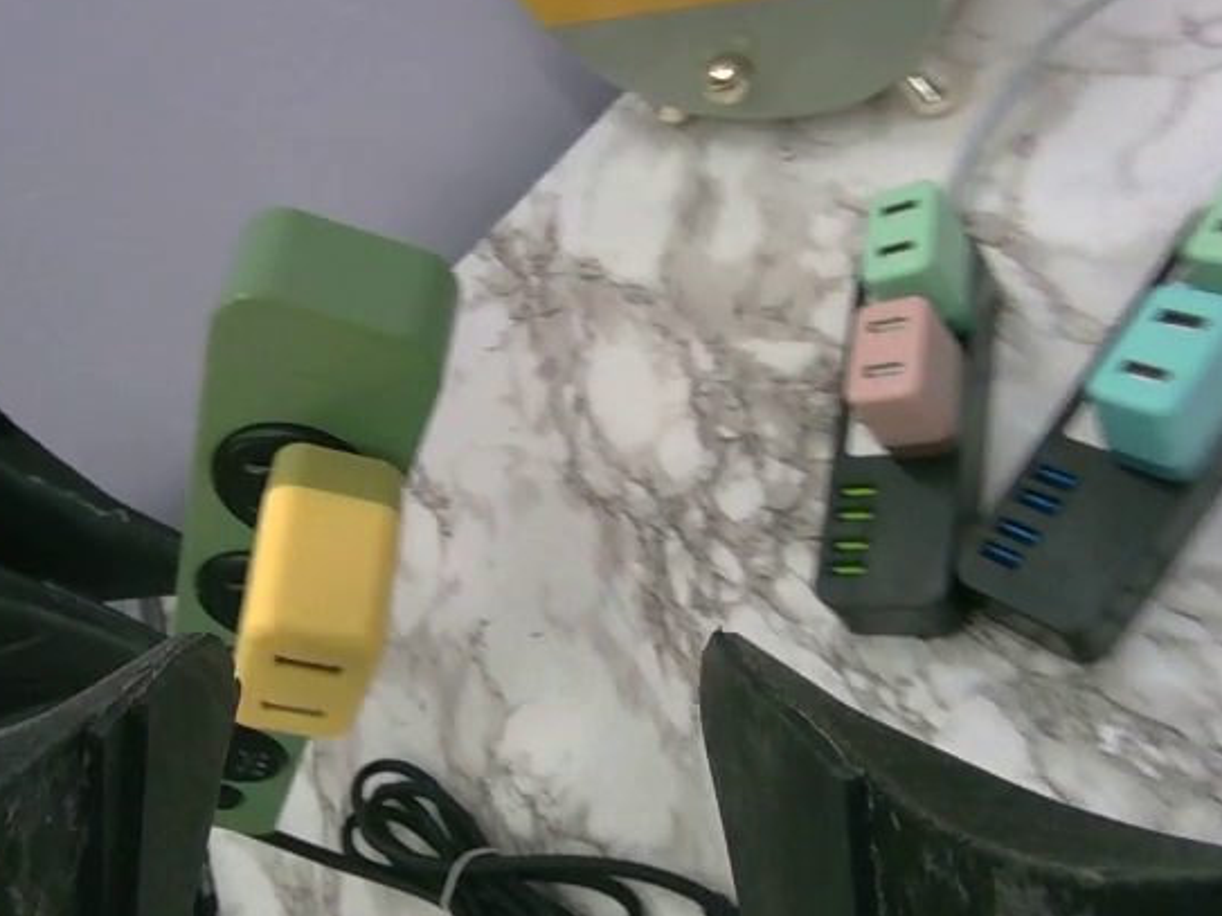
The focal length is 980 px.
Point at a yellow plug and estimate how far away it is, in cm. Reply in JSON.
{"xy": [313, 615], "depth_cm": 17.9}
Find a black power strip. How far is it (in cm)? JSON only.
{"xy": [1083, 534], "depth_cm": 31.2}
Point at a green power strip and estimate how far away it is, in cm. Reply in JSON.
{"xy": [327, 343], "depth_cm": 18.2}
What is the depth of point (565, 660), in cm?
45.8
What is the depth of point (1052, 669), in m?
0.330
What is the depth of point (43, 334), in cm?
61.7
